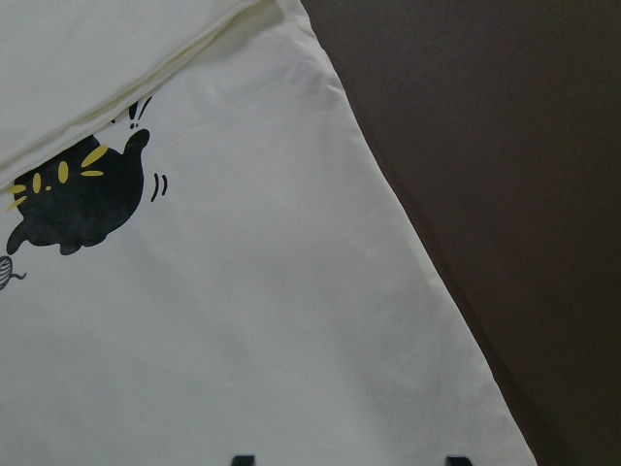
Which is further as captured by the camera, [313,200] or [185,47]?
[185,47]

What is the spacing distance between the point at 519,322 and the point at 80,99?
382 mm

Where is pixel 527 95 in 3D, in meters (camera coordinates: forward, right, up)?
(0.271, 0.131, 0.082)

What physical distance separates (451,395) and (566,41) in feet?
0.725

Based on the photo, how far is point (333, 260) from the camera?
28.7cm

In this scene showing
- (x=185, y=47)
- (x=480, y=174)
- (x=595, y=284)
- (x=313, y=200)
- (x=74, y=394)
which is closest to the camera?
(x=595, y=284)

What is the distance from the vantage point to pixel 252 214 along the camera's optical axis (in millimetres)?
312

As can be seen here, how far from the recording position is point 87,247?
353 millimetres

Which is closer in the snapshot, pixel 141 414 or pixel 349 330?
pixel 349 330

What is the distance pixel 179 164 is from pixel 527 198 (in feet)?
0.793

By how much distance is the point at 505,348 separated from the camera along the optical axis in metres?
0.247

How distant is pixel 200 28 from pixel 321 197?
182mm

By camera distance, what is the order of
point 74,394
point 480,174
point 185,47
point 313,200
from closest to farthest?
point 480,174 → point 313,200 → point 74,394 → point 185,47

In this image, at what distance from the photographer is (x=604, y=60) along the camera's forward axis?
0.857ft

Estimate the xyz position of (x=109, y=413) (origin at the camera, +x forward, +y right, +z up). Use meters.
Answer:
(0.315, -0.142, -0.128)

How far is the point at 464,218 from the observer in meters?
0.268

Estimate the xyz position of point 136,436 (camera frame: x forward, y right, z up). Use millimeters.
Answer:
(304, -119, -139)

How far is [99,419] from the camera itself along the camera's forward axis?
316 millimetres

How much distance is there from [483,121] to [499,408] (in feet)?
0.546

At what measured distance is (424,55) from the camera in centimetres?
29.8

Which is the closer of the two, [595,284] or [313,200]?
[595,284]

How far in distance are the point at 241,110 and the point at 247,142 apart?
2.7 cm

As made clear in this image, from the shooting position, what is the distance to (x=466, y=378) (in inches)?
9.78
